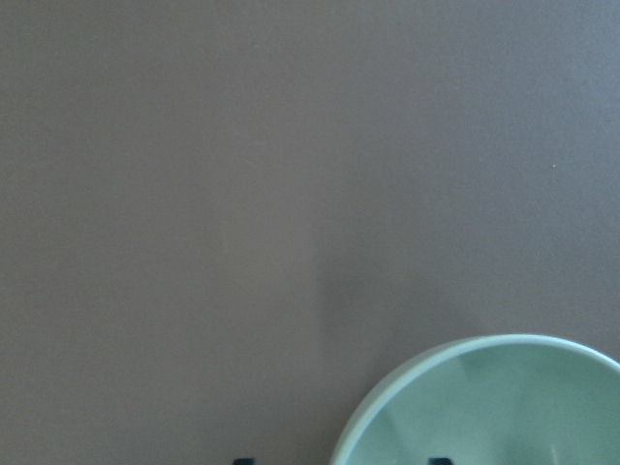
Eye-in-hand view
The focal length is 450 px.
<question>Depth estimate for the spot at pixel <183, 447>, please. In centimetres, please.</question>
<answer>19.2</answer>
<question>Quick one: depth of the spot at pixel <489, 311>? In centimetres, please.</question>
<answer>20.6</answer>
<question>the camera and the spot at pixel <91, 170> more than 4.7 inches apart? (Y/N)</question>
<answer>Y</answer>
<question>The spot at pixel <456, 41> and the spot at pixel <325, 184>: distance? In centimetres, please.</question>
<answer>9.2</answer>
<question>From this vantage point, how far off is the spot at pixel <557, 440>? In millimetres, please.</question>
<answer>191</answer>
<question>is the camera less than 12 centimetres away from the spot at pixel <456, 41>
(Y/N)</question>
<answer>N</answer>
